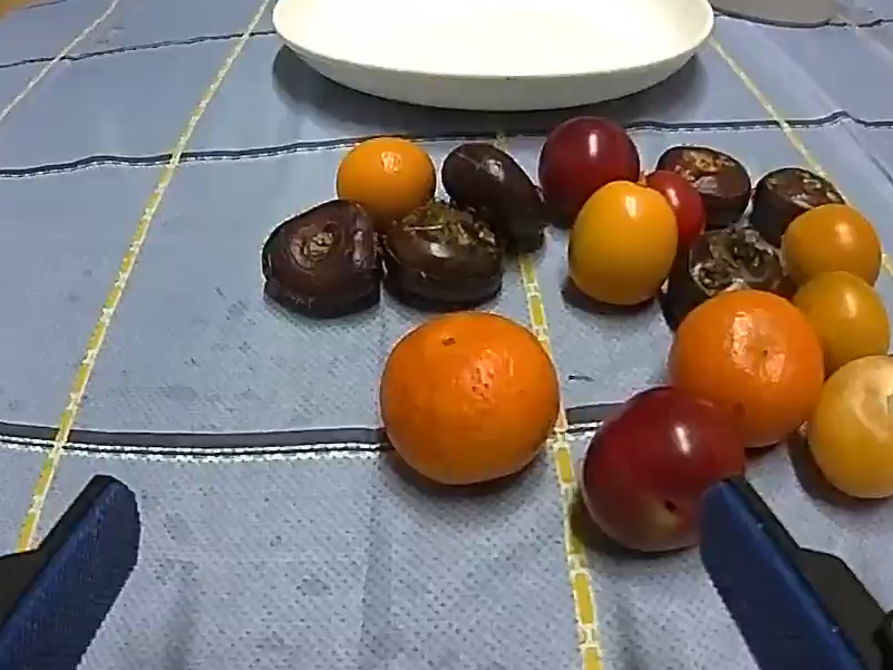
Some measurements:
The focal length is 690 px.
### Which is the closer of the two, the dark chestnut @ <318, 260> or the small orange fruit @ <467, 391>? Answer in a sentence.
The small orange fruit is closest.

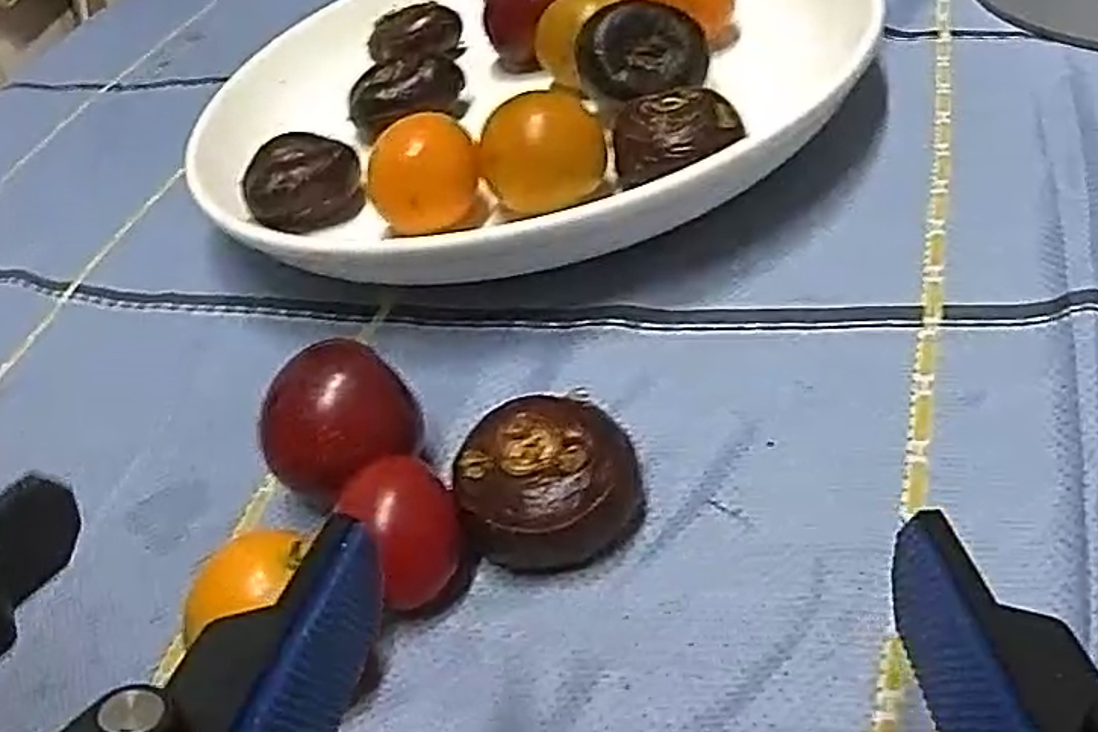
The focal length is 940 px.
### Which is the closer of the two, the dark brown fruit @ <545, 476> or the white plate? Answer in a sentence.
The dark brown fruit is closest.

